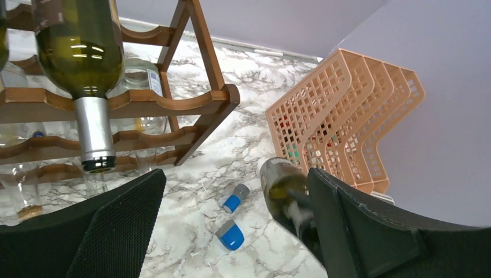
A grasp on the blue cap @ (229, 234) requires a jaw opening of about 43mm.
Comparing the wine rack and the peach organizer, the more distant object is the peach organizer.
